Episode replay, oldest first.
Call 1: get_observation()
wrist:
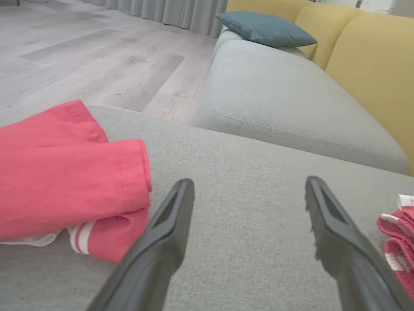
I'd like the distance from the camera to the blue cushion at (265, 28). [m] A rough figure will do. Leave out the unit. 1.60
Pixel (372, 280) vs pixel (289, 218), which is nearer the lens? pixel (372, 280)
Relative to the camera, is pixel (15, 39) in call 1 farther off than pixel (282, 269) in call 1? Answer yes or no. yes
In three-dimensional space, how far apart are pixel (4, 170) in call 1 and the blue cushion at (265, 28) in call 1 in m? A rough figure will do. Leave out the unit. 1.64
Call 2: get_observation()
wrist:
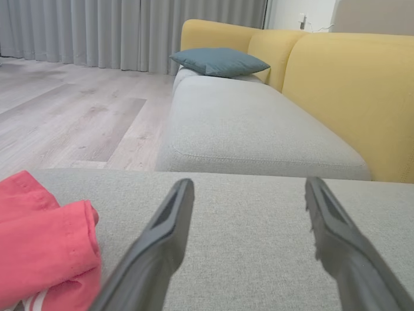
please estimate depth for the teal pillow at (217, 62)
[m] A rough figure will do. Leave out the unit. 1.69
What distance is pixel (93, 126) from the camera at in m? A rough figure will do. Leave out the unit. 1.73
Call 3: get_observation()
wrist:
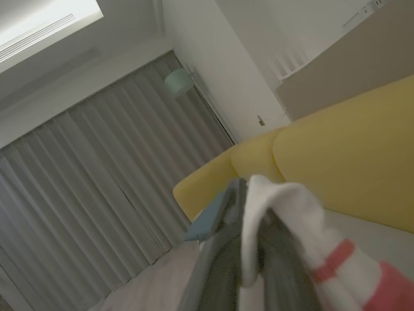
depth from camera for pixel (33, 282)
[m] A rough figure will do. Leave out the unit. 3.45
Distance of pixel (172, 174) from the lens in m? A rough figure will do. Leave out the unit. 3.64
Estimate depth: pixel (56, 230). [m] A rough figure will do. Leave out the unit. 3.50
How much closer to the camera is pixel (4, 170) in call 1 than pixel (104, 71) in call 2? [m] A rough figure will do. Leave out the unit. 3.17
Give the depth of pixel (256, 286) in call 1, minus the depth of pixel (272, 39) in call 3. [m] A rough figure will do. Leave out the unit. -1.58
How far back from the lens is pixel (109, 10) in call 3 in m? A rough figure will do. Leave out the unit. 2.92
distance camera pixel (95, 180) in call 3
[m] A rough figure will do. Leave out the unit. 3.56
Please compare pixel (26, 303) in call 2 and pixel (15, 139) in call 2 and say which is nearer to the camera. pixel (26, 303) in call 2
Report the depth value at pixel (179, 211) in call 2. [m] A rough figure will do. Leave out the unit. 0.09
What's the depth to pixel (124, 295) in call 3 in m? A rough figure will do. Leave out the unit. 3.10
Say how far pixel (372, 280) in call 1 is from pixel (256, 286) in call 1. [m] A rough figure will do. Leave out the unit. 0.19
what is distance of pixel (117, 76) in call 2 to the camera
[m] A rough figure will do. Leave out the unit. 3.22
